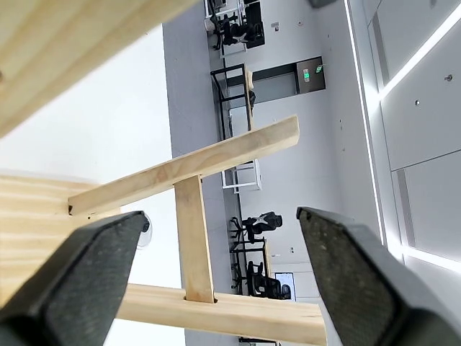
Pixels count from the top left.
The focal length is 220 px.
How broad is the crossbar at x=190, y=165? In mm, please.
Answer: Around 20 mm
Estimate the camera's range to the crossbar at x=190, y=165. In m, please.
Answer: Around 0.182 m
